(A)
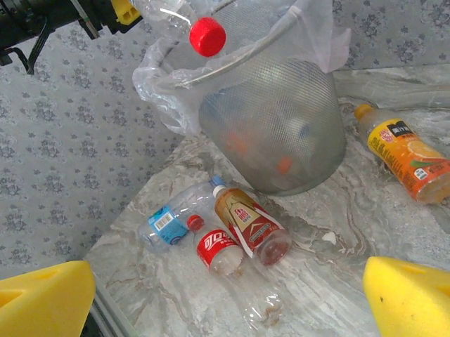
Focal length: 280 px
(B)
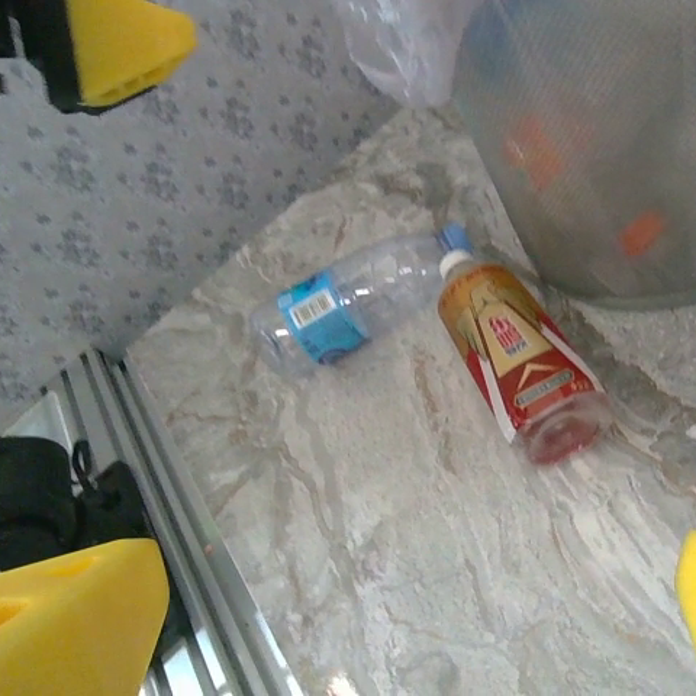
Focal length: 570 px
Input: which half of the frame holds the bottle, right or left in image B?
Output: right
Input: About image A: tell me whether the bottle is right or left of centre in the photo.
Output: right
